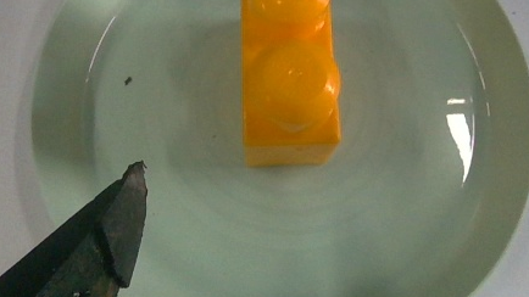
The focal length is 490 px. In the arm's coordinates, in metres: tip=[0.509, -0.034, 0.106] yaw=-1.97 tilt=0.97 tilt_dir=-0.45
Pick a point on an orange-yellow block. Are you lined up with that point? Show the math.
Orange-yellow block: pixel (289, 59)
Spot straight below the gripper: (309, 250)
Gap right in the picture ≈ -0.009 m
Gap up in the picture ≈ 0.047 m
Picture right, in the arm's axes = (cos(yaw), sin(yaw)) = (cos(-1.97), sin(-1.97)) = (-0.389, -0.921)
Picture up, in the arm's axes = (-sin(yaw), cos(yaw)) = (0.921, -0.389)
Move = gap right × picture right + gap up × picture up = -0.009 × (-0.389, -0.921) + 0.047 × (0.921, -0.389) = (0.047, -0.010) m
Target = tip + move = (0.509, -0.034) + (0.047, -0.010) = (0.556, -0.044) m
Distance to move = √(0.047² + (-0.010)²) = 0.048 m
Lined up (within 0.02 m)? 0.048 ≥ 0.02, so no
